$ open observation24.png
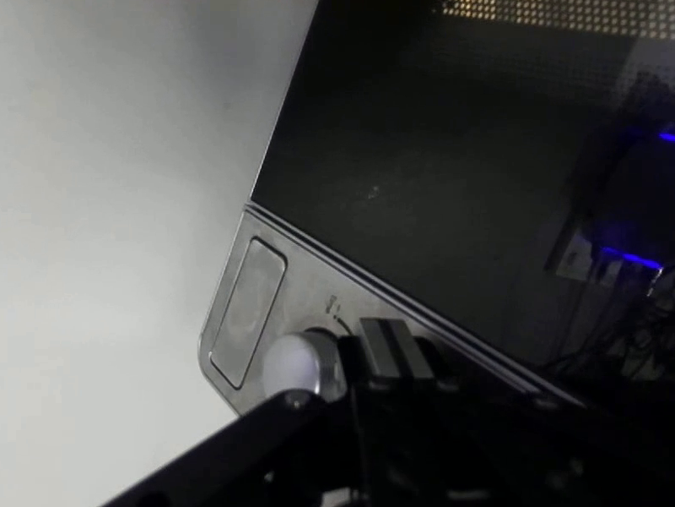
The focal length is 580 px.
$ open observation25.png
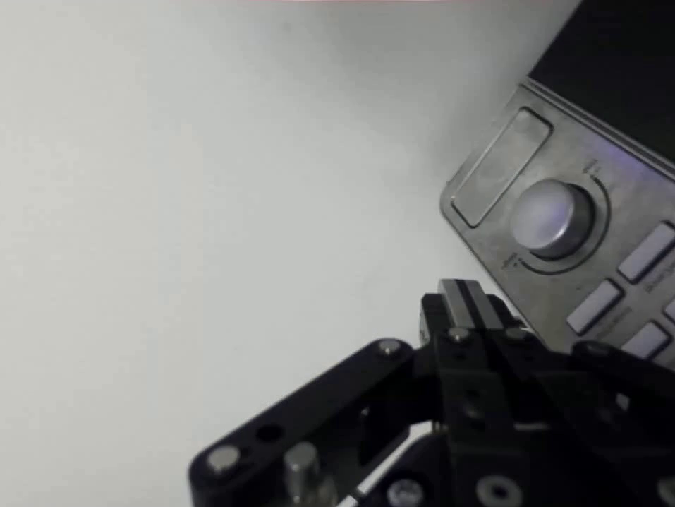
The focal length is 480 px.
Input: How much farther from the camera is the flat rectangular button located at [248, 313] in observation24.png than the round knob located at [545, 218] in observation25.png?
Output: 0.043 metres
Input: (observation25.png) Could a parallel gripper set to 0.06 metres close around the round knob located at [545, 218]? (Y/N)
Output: Y
